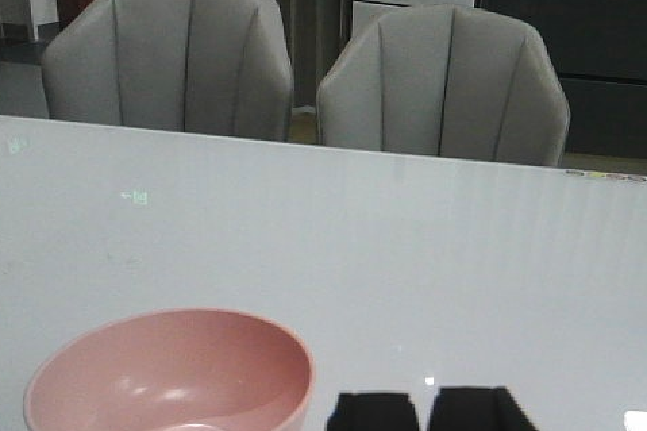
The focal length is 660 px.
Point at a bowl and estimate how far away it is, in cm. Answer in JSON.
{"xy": [166, 410], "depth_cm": 38.0}
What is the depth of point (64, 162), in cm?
77.4
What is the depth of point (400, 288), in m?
0.565
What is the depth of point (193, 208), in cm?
68.6
